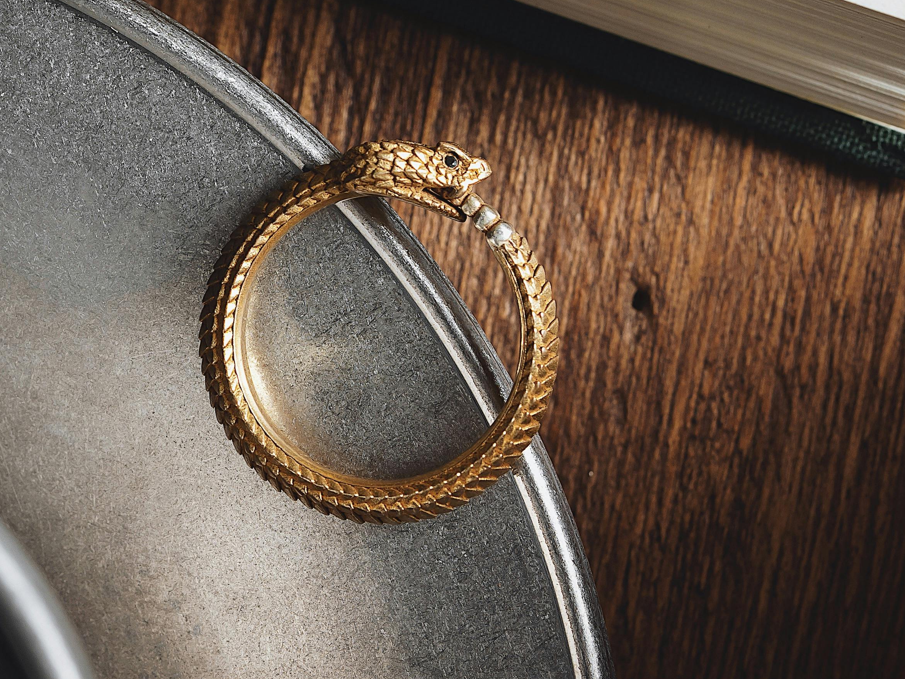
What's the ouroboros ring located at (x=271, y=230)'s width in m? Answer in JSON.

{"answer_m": 0.02}

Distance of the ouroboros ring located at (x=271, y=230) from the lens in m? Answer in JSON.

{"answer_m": 0.13}

